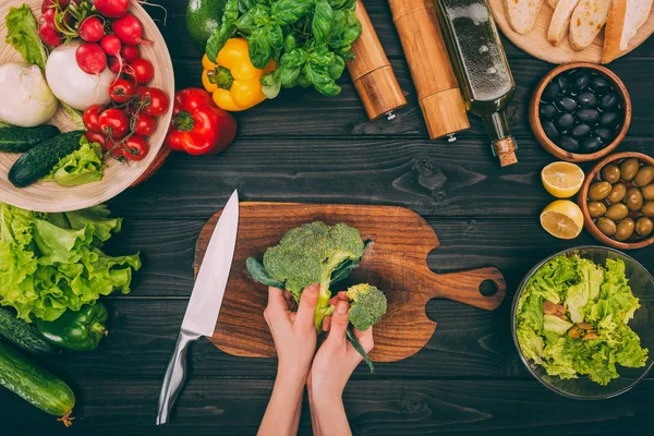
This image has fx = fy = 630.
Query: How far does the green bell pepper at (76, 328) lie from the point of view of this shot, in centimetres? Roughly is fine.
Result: The green bell pepper at (76, 328) sits about 87 centimetres away.
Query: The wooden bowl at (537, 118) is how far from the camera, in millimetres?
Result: Looks like 879 millimetres.
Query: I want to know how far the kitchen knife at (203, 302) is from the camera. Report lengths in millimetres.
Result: Its depth is about 883 millimetres.
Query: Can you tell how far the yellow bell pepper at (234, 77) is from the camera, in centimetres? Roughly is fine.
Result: Depth: 84 centimetres.
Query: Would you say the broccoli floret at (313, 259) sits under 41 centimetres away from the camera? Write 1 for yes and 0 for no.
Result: 0
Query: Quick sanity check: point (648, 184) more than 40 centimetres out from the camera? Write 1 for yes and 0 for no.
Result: 1
